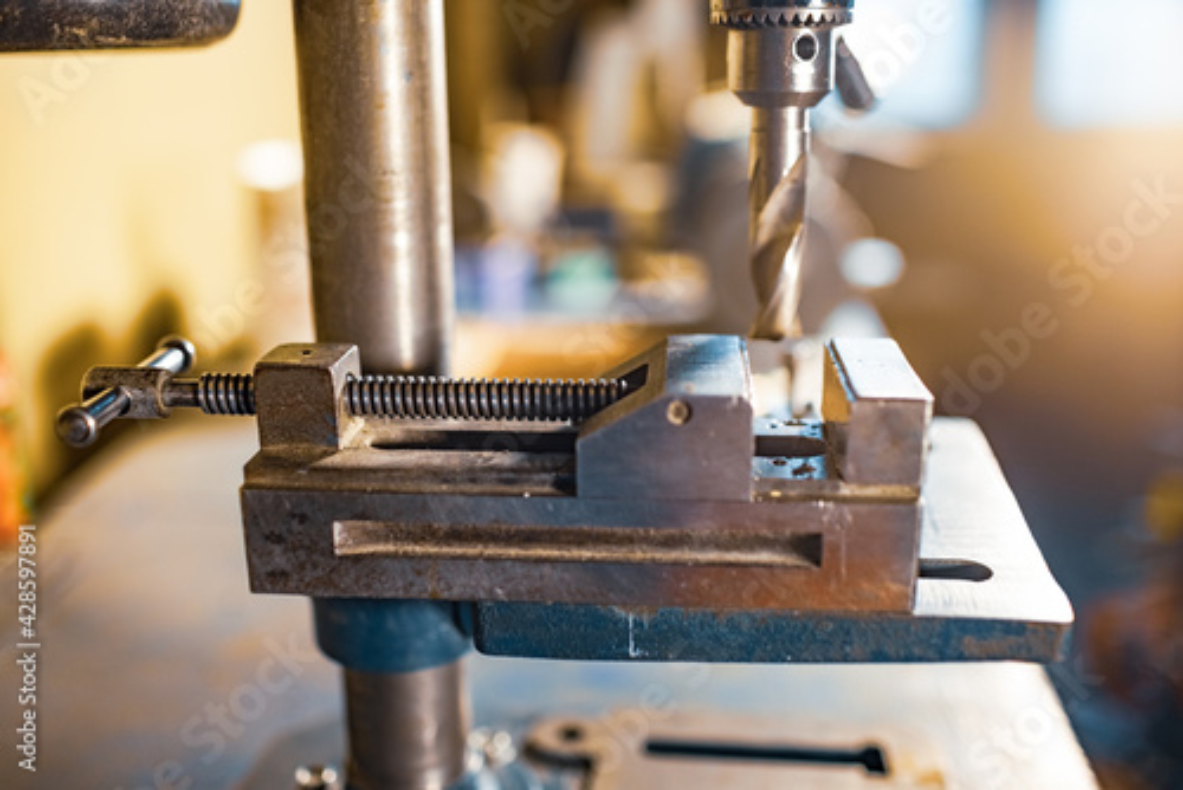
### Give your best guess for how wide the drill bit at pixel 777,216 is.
Probably around 0.6 inches.

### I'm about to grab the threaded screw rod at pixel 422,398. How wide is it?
About 0.4 inches across.

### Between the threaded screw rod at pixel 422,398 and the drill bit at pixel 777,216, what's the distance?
Straight line: 4.7 inches.

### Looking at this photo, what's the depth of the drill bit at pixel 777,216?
Roughly 20.3 inches from the viewpoint.

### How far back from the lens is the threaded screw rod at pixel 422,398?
18.8 inches, roughly.

